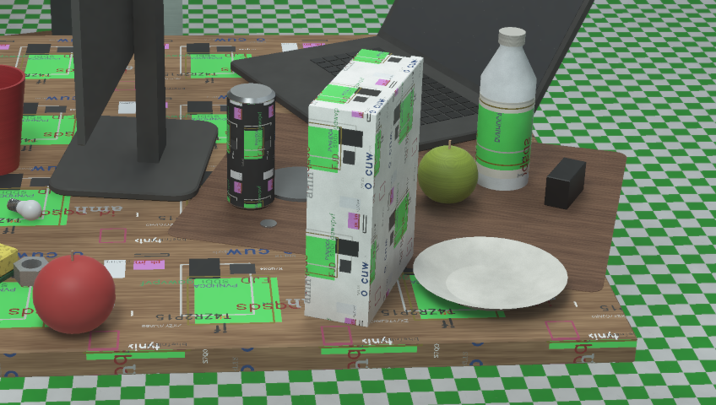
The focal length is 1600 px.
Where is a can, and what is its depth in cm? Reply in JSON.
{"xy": [251, 146], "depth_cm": 174.4}
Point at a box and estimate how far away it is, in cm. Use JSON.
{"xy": [361, 186], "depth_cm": 149.2}
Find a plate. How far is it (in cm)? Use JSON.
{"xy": [490, 272], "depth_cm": 165.7}
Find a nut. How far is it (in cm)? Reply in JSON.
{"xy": [28, 269], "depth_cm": 160.4}
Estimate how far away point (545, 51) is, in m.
2.022
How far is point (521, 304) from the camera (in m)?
1.581
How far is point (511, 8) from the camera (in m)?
2.093
